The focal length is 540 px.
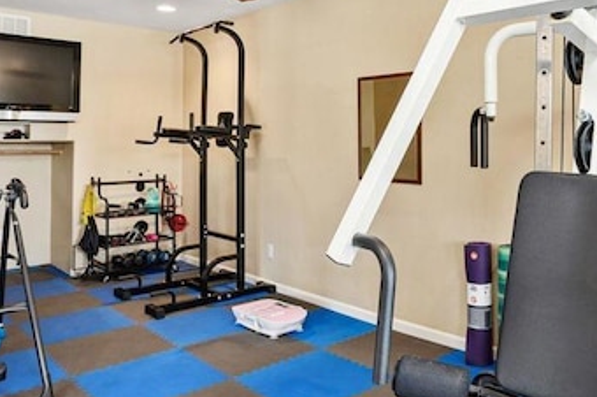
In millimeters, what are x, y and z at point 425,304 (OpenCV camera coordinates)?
(909, 745, 3806)

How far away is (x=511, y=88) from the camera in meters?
3.15

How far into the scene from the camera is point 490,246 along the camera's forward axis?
3287mm

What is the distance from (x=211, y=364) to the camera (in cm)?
356

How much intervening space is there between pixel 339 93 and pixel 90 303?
2.78m

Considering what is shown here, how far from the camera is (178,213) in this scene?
657 cm

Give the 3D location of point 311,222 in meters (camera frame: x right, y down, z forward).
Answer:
(0.14, 0.20, 4.79)

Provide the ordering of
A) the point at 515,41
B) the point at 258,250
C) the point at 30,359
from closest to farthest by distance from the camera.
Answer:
the point at 515,41, the point at 30,359, the point at 258,250

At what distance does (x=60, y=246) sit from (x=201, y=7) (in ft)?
9.86

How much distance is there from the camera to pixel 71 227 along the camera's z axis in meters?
6.03

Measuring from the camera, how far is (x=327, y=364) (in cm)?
346

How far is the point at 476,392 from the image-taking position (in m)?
1.49

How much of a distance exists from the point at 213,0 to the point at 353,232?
13.9 ft

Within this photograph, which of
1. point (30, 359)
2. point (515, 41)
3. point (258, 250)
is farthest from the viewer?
point (258, 250)

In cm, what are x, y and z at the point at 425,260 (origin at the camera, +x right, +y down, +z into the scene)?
(91, 44, 379)

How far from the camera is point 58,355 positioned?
12.5 ft

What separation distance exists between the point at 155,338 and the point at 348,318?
4.63 feet

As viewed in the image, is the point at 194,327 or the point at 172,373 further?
the point at 194,327

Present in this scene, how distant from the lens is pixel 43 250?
6452 mm

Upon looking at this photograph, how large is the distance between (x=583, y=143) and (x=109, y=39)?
5656mm

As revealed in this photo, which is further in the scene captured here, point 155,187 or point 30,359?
point 155,187

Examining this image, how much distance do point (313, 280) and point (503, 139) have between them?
2219mm

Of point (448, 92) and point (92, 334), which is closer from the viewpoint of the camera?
point (448, 92)
